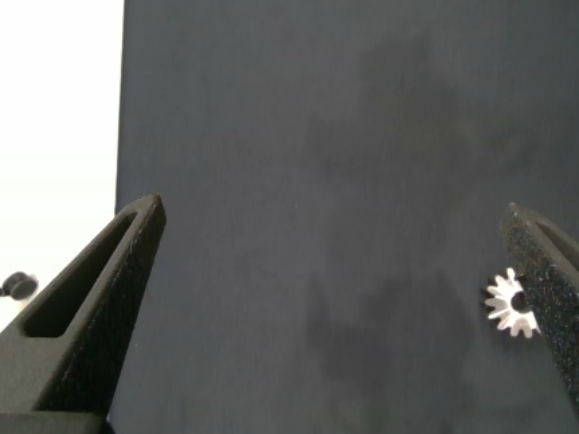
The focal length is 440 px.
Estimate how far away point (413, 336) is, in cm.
36.0
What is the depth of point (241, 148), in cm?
41.2
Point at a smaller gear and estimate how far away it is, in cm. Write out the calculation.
Location: (516, 320)
Endpoints: (495, 279), (518, 333)
Size in pixels = sqrt((518 - 495)^2 + (333 - 279)^2) = 59 px
True size: about 4.2 cm
Distance = focal length * true size / size in pixels = 440 * 4.2 / 59 = 31.3 cm
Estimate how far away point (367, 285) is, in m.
0.373
